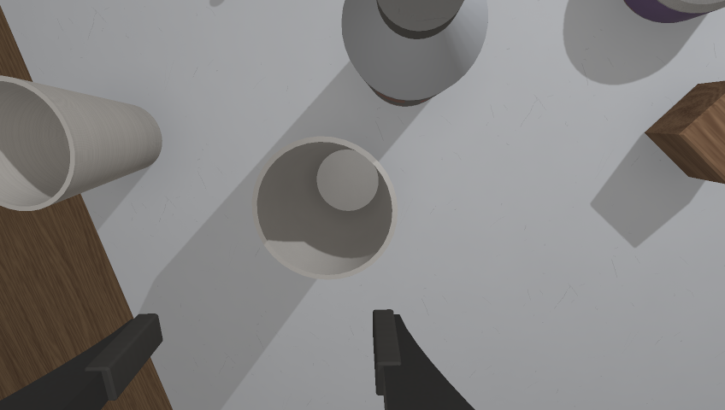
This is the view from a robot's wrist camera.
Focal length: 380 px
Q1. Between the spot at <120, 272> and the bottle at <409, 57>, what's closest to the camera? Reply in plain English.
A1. The nearer to the camera, of the spot at <120, 272> and the bottle at <409, 57>, is the bottle at <409, 57>.

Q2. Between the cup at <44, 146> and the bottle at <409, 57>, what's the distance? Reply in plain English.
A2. A straight line from the cup at <44, 146> to the bottle at <409, 57> would be 11.2 inches long.

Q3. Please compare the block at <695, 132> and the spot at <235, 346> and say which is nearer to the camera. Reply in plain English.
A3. Of the two, the block at <695, 132> and the spot at <235, 346>, the one nearest the camera is the block at <695, 132>.

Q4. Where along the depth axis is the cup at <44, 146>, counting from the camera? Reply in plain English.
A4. Looking through the camera, the cup at <44, 146> is about 11.0 inches away.

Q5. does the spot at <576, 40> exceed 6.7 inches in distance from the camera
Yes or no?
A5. Yes

